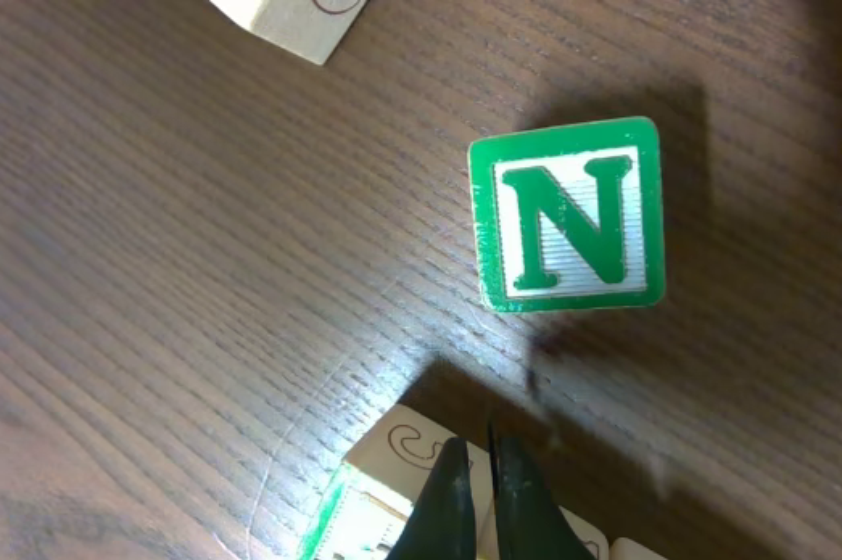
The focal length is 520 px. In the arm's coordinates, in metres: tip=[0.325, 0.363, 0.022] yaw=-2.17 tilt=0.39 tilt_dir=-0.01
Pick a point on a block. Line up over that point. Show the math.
Block: at (285, 26)
Where the gripper would land: (495, 424)
Offset right in the picture ~ -0.036 m
Offset up in the picture ~ 0.083 m
Picture right, in the arm's axes = (cos(yaw), sin(yaw)) = (cos(-2.17), sin(-2.17)) = (-0.564, -0.826)
Picture up, in the arm's axes = (-sin(yaw), cos(yaw)) = (0.826, -0.564)
Move = offset right * picture right + offset up * picture up = -0.036 * (-0.564, -0.826) + 0.083 * (0.826, -0.564) = (0.089, -0.017) m
Target = tip + move = (0.325, 0.363) + (0.089, -0.017) = (0.414, 0.346) m
Length of the move = sqrt(0.089**2 + (-0.017)**2) = 0.091 m
Already lined up (within 0.02 m)? 0.091 >= 0.02, so no
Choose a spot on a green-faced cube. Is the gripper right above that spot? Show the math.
Green-faced cube: at (564, 179)
Where the gripper would land: (495, 424)
Offset right in the picture ~ 0.016 m
Offset up in the picture ~ 0.052 m
Picture right, in the arm's axes = (cos(yaw), sin(yaw)) = (cos(-2.17), sin(-2.17)) = (-0.564, -0.826)
Picture up, in the arm's axes = (-sin(yaw), cos(yaw)) = (0.826, -0.564)
Move = offset right * picture right + offset up * picture up = 0.016 * (-0.564, -0.826) + 0.052 * (0.826, -0.564) = (0.034, -0.043) m
Target = tip + move = (0.325, 0.363) + (0.034, -0.043) = (0.359, 0.320) m
Length of the move = sqrt(0.034**2 + (-0.043)**2) = 0.055 m
Lined up (within 0.02 m)? 0.055 >= 0.02, so no
